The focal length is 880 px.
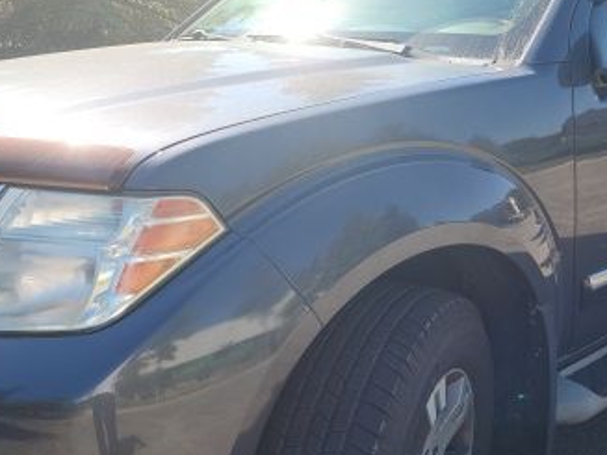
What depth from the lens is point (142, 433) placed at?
4.81 ft

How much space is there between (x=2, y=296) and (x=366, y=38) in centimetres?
143

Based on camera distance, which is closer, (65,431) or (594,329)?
(65,431)

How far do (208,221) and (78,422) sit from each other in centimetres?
38

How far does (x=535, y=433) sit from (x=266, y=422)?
0.98 meters

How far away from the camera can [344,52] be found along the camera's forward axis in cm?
247

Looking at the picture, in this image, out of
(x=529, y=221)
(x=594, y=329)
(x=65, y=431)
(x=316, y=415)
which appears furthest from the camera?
(x=594, y=329)

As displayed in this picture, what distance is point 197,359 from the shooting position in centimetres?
149

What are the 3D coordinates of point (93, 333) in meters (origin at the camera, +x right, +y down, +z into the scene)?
(-0.33, 0.17, 1.47)

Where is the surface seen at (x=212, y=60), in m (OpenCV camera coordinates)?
(-0.24, -0.45, 2.44)

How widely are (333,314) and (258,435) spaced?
26 cm

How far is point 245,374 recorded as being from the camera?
1.55 metres

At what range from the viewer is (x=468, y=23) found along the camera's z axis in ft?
8.20

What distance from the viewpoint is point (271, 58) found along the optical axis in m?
2.42

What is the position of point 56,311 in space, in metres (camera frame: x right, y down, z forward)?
(-0.40, 0.14, 1.51)

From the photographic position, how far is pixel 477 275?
217 cm

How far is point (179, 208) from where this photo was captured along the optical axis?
154 centimetres

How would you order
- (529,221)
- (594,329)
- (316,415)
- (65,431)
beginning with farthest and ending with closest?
(594,329) → (529,221) → (316,415) → (65,431)

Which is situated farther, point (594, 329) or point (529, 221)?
point (594, 329)

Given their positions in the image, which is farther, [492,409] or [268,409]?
[492,409]

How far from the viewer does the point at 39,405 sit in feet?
4.69

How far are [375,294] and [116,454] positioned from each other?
0.66 metres

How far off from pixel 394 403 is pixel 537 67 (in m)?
1.02
